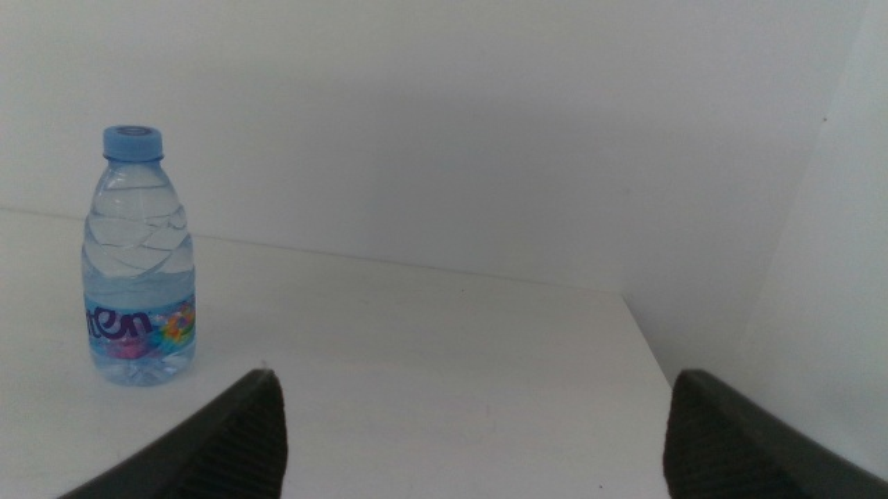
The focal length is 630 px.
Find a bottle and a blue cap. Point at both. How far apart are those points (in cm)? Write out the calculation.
Bottle: pixel (136, 258), depth ≈ 38.0 cm
Blue cap: pixel (133, 144), depth ≈ 36.7 cm
Offset in the image plane ≈ 6.7 cm
Depth offset = 38.0 - 36.7 = 1.3 cm
Total distance = √(offset in the image plane² + depth offset²) = √(6.7² + 1.3²) = 6.8 cm
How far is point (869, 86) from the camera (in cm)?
54.2
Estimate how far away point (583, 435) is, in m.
0.44
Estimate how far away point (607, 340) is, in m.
0.58
